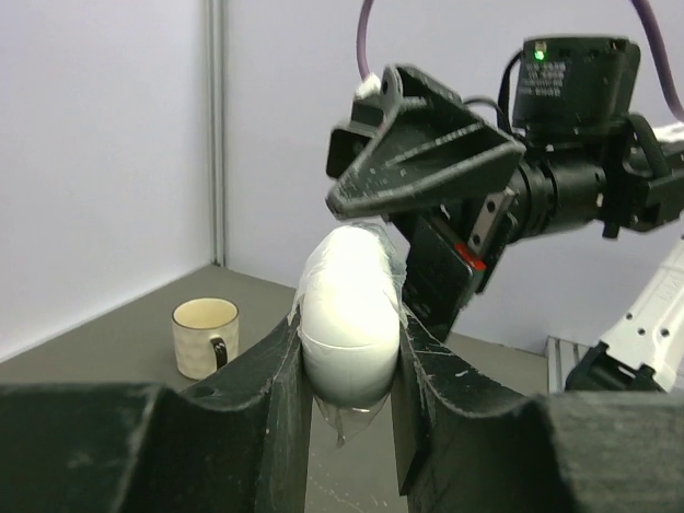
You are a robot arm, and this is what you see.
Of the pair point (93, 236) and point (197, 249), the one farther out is point (197, 249).
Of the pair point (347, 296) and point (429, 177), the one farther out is point (429, 177).
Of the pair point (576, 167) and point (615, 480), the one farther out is point (576, 167).
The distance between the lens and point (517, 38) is 0.66 m.
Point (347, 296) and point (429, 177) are 0.08 m apart.
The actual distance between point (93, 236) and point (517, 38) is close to 0.76 m.
